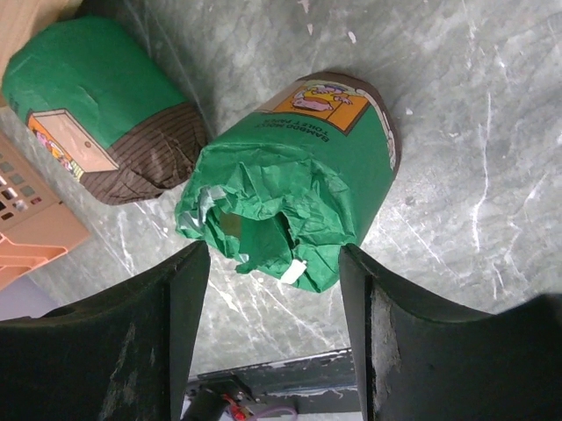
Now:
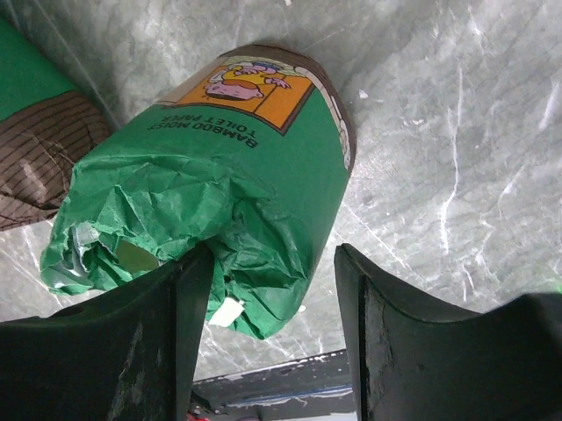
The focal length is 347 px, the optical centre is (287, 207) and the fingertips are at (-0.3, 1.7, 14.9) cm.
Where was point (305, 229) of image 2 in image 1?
[357, 201]
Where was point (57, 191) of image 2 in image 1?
[168, 175]
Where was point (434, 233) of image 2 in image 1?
[466, 232]
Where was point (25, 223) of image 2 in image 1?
[140, 198]
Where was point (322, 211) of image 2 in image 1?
[370, 194]
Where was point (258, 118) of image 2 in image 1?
[329, 123]
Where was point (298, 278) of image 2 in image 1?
[350, 236]
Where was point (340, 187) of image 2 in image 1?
[386, 181]
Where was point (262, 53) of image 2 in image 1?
[331, 78]
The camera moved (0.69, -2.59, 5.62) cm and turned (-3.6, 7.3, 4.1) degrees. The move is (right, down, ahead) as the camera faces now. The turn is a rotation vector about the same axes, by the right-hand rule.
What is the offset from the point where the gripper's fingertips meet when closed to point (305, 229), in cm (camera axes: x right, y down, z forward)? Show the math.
Match in image 1: (357, 201)
Lens distortion: small
Corrected for the turn = (357, 201) rotated by (3.6, -7.3, -4.1) degrees = (311, 176)
Disparity in y = 176 - 229 = -53 px
Pixels from centre = 176 - 207 = -31 px
Depth = (focal length * move down - pixels from centre * move ahead) / disparity = (347 * (-2.59) - (-31) * 5.62) / (-53) = (-898.73 - (-174.22)) / (-53) = -724.51 / (-53) = 13.7 cm
Right of the camera = (x - centre x) * depth / focal length = (305 - 287) * 13.7 / 347 = 0.7 cm
Down from the camera = (y - centre y) * depth / focal length = (229 - 207) * 13.7 / 347 = 0.9 cm
From the fingertips = (right, down, depth) - fingertips = (0.7, 0.9, 13.7) - (-0.3, 1.7, 14.9) = (1.0, -0.8, -1.2) cm
Between the fingers? maybe
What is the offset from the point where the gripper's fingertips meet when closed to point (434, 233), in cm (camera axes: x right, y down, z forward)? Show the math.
Match in image 1: (466, 232)
Lens distortion: small
Corrected for the turn = (466, 232) rotated by (3.6, -7.3, -4.1) degrees = (414, 199)
Disparity in y = 199 - 233 = -34 px
Pixels from centre = 199 - 207 = -8 px
Depth = (focal length * move down - pixels from centre * move ahead) / disparity = (347 * (-2.59) - (-8) * 5.62) / (-34) = (-898.73 - (-44.96)) / (-34) = -853.77 / (-34) = 25.1 cm
Right of the camera = (x - centre x) * depth / focal length = (434 - 287) * 25.1 / 347 = 10.6 cm
Down from the camera = (y - centre y) * depth / focal length = (233 - 207) * 25.1 / 347 = 1.9 cm
From the fingertips = (right, down, depth) - fingertips = (10.6, 1.9, 25.1) - (-0.3, 1.7, 14.9) = (10.9, 0.2, 10.2) cm
Between the fingers? no
